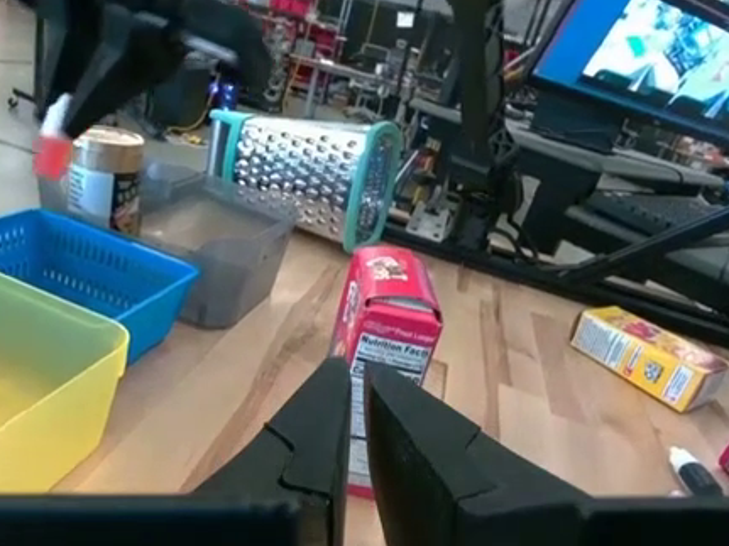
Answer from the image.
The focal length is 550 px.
**Question:** How far is the spot at pixel [707, 63] from the brown jar at [107, 178]? I need it in cm. No need to be exact. Reply in plain English.
**Answer:** Measured in 3D, the distance from the spot at pixel [707, 63] to the brown jar at [107, 178] is 121 centimetres.

**Question:** Which of the red box at [388, 343] and the grey tray at [219, 247] is the camera farther from? Reply in plain English.
**Answer:** Between the grey tray at [219, 247] and the red box at [388, 343], the one that lies farther from the camera is the grey tray.

**Question:** Which sits in front relative to the camera, the brown jar at [107, 178] or the spot at pixel [707, 63]? Reply in plain English.
**Answer:** In this photo, of the brown jar at [107, 178] and the spot at pixel [707, 63], the one closer to the camera is the brown jar at [107, 178].

**Question:** Check: the spot at pixel [53, 237] nearer than 80 centimetres to camera? (Y/N)
**Answer:** Y

**Question:** I'd like the distance from the camera to the spot at pixel [127, 475]. I need it in cm. No need to be exact. Reply in plain English.
**Answer:** In camera coordinates, the spot at pixel [127, 475] has a depth of 30 centimetres.

